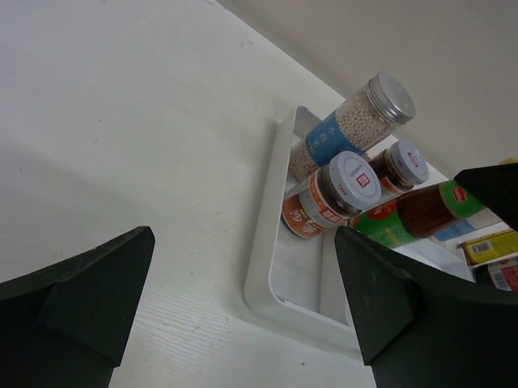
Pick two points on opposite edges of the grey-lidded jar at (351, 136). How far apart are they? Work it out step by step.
Physical size ≈ 5.6 cm
Edge pixels: (333, 111), (363, 152)
Size in pixels = √((363 − 333)² + (152 − 111)²) = 51 px
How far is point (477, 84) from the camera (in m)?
0.561
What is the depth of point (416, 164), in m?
0.389
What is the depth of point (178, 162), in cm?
31.9
